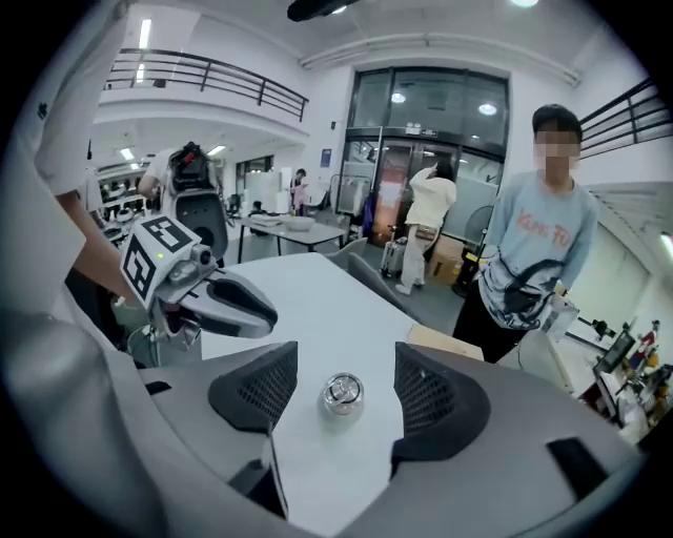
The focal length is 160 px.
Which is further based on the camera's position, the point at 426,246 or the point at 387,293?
the point at 426,246

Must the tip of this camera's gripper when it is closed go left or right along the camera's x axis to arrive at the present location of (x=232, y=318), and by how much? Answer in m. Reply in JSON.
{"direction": "left", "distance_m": 0.105}

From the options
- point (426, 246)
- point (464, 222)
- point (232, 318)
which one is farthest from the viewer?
point (464, 222)

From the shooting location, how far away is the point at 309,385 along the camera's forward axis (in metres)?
0.277

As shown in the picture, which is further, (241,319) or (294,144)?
(294,144)

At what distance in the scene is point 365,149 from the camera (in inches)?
95.72

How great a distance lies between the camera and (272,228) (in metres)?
1.256

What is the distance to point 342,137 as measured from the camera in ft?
7.759

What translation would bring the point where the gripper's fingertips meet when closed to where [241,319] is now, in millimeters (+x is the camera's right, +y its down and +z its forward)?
(-98, 0, 34)

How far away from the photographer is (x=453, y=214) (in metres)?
2.173

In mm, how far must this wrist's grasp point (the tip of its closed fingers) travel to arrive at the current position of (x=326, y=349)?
296

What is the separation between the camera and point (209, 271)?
166mm

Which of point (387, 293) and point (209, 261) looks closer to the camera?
point (209, 261)

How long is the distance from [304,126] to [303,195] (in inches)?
55.10

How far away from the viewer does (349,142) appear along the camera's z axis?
2.481 metres

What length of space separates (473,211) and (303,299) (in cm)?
280.0

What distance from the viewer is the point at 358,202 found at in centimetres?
271.5

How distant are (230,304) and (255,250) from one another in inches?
95.24

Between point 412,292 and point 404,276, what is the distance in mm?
247

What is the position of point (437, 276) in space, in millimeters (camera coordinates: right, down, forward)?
(1375, 127, 2142)

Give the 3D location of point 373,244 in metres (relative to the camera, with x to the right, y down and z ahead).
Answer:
(0.566, -0.462, 3.007)

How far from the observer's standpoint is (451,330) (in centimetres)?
134.9

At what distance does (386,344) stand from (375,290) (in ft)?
0.934

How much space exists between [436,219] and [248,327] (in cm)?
172.7

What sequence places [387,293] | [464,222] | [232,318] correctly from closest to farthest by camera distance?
[232,318] → [387,293] → [464,222]

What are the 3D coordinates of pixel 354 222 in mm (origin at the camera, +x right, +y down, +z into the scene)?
(193, -850, 2856)

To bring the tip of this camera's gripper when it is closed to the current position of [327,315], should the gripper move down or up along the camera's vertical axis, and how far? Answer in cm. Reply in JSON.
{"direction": "down", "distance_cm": 9.0}
